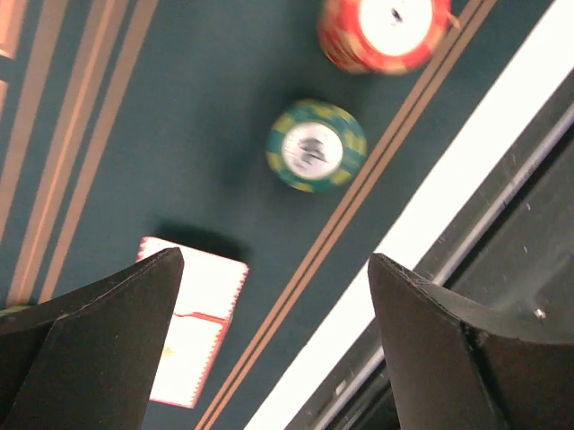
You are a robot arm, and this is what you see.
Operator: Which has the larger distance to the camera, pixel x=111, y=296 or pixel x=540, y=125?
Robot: pixel x=540, y=125
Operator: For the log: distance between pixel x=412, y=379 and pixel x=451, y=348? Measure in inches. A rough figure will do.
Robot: approx. 1 in
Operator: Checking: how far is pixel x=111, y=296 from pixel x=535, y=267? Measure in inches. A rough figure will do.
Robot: approx. 11 in
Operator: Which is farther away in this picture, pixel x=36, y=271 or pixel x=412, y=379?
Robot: pixel x=36, y=271
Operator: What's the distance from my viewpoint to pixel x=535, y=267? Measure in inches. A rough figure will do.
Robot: approx. 10 in
